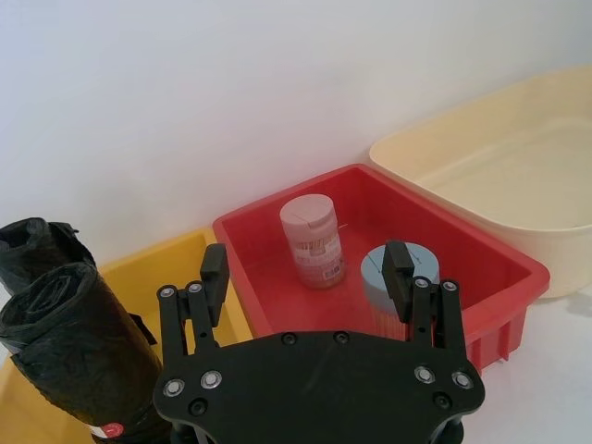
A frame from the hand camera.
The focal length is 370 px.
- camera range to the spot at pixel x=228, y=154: 37.7 cm.
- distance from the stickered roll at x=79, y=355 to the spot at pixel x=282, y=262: 26.4 cm.
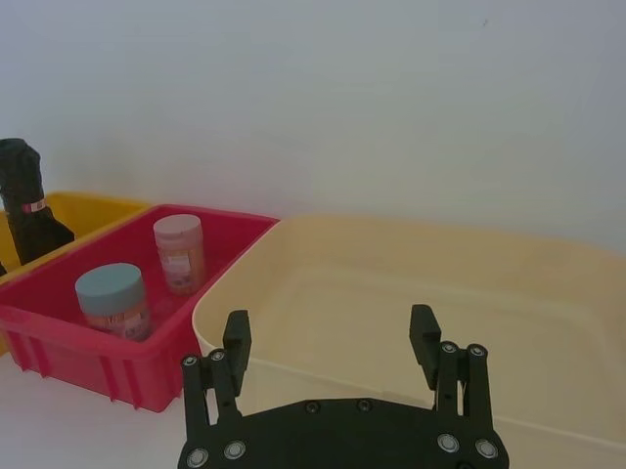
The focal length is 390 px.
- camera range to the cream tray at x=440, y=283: 42.8 cm.
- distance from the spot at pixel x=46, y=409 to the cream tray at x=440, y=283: 38.3 cm.
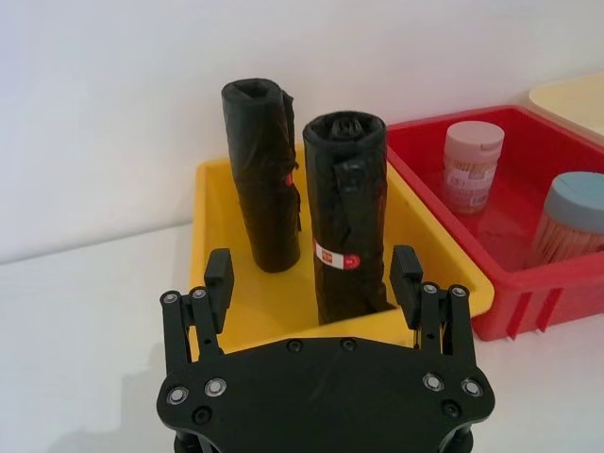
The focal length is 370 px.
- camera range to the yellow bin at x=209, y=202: 34.0 cm.
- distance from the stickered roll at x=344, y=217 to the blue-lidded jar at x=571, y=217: 17.4 cm.
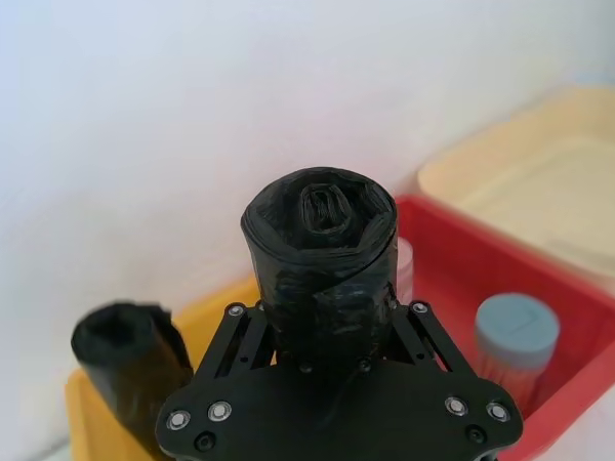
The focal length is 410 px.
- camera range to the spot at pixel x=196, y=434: 9.9 cm.
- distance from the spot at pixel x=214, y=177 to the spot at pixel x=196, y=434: 25.1 cm.
